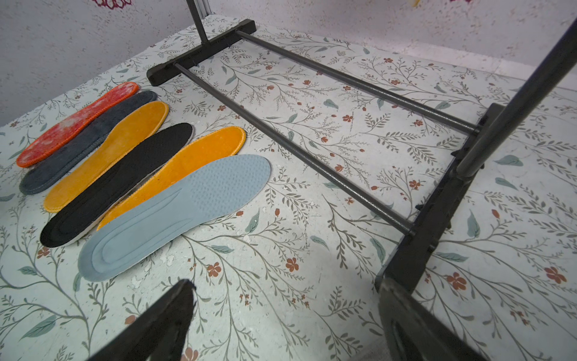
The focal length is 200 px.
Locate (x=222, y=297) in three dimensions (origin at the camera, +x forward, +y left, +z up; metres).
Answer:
(0.214, 0.068, -0.120)

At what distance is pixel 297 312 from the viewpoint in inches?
7.87

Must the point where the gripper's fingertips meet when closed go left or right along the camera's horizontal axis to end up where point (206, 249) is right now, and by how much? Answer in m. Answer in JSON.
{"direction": "left", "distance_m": 0.098}

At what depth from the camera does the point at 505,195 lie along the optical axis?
0.797ft

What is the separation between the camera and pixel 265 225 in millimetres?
254

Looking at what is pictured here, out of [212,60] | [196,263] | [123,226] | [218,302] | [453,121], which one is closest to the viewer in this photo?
[218,302]

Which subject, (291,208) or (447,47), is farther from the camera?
(447,47)

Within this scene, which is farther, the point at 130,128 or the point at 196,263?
the point at 130,128

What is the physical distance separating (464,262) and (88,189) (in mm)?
501

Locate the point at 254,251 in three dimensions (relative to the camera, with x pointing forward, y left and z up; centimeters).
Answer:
(23.8, 3.7, -8.1)

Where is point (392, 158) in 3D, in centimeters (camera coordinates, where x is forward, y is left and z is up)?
(29.0, -15.2, 2.5)

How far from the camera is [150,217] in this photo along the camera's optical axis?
27.4 cm

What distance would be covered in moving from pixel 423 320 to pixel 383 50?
0.52m

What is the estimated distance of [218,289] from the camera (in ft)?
0.72

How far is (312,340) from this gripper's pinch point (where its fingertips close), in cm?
13.1

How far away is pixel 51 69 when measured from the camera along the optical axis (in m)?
0.51

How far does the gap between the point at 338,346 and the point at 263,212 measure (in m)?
0.15

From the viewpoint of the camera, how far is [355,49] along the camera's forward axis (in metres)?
0.47

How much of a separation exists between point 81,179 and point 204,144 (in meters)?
0.20

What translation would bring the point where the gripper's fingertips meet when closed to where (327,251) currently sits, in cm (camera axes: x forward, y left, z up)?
(13.3, -4.6, -2.8)

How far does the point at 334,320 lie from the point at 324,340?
0.059 feet

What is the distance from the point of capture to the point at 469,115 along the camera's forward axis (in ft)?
1.05

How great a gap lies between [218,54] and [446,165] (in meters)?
0.54

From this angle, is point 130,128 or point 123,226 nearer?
point 123,226

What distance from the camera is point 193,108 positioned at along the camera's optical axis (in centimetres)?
40.5

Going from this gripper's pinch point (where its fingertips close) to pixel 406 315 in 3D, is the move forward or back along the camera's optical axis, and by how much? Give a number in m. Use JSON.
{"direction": "back", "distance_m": 0.021}

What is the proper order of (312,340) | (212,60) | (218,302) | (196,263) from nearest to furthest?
1. (312,340)
2. (218,302)
3. (196,263)
4. (212,60)
